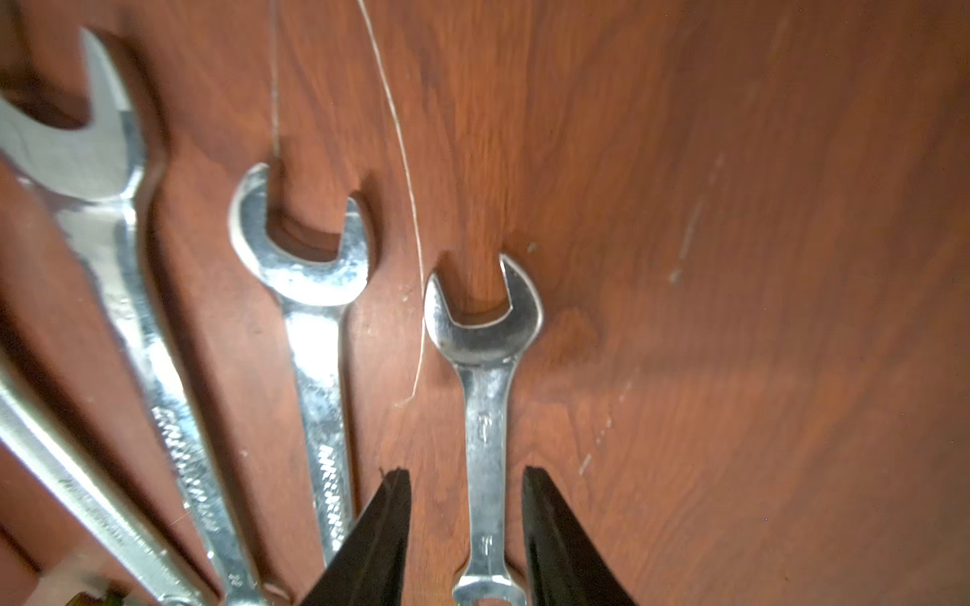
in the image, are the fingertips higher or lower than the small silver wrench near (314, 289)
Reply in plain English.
In the image, the fingertips appear lower than the small silver wrench near (314, 289).
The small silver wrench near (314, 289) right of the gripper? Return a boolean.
False
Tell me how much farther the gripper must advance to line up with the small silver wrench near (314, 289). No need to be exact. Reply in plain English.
The gripper's remaining advance to be level with the small silver wrench near (314, 289) is 2 centimeters.
